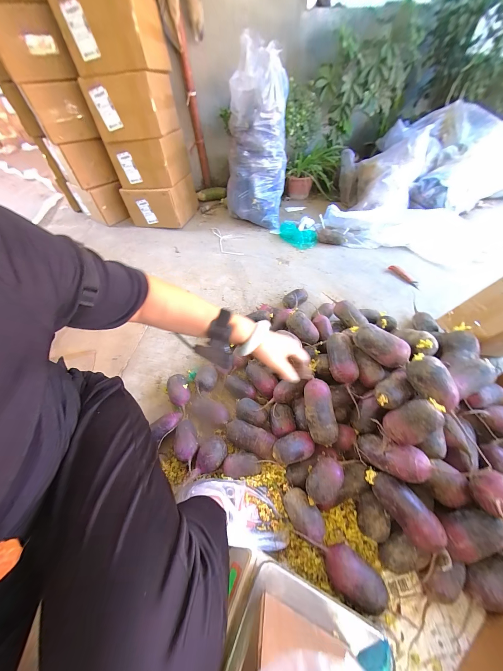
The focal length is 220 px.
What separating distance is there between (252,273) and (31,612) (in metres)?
1.041

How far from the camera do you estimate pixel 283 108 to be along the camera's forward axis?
1.077 m

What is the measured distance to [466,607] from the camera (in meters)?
0.419

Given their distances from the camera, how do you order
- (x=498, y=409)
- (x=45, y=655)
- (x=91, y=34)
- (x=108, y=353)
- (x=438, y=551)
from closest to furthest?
(x=45, y=655) → (x=438, y=551) → (x=498, y=409) → (x=108, y=353) → (x=91, y=34)

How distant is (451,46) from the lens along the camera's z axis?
1.267 m

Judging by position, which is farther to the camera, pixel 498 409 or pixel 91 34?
pixel 91 34

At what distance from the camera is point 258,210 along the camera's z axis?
1.246m

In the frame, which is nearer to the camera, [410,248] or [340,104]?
[410,248]

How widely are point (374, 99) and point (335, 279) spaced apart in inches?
40.91

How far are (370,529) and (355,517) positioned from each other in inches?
1.94

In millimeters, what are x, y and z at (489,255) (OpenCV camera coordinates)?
(1084, -364, 1011)

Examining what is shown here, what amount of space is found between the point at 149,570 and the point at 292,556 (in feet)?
1.430

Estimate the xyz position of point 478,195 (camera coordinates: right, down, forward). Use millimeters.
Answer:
(1277, -788, 1249)

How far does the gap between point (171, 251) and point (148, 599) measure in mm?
1316

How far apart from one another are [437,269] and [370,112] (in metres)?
1.021

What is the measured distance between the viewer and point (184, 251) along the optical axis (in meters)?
1.225

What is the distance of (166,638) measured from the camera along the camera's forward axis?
15.7 cm

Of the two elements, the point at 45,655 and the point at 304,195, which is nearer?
the point at 45,655

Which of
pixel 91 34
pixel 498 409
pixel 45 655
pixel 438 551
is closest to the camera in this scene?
pixel 45 655

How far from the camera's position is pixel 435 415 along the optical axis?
0.412 m

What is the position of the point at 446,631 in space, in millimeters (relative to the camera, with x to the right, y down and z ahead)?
(359, 544, 408)

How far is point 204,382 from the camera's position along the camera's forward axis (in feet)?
2.204

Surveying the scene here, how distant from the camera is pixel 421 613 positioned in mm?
419
